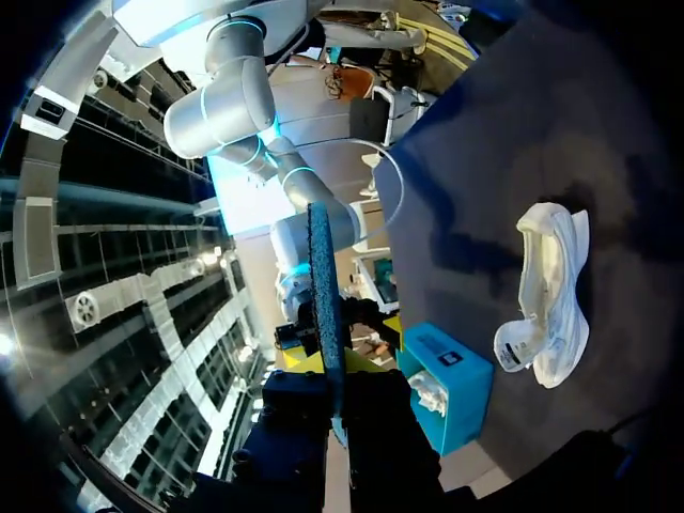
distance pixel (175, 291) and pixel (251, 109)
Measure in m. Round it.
5.0 m.
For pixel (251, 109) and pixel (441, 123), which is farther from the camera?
Pixel (441, 123).
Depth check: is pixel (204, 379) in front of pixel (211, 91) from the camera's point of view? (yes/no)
No.
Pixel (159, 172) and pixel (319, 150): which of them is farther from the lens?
Pixel (159, 172).
